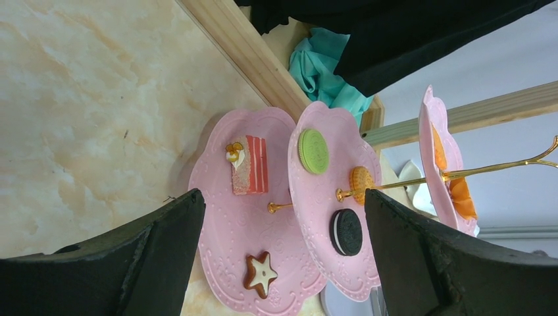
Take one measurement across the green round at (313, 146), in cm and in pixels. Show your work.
Physical size ≈ 4.3 cm
Edges: (313, 129), (313, 173)
Size in the image = 173 − 129 = 44 px
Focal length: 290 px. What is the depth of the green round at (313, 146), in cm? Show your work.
Distance from the camera = focal length × physical size / size in the image = 290 × 4.3 / 44 = 28.3 cm
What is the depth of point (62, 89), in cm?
22.0
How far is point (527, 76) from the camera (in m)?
0.565
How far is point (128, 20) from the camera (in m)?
0.272
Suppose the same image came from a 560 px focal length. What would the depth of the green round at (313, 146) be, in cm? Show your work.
Distance from the camera = focal length × physical size / size in the image = 560 × 4.3 / 44 = 54.7 cm
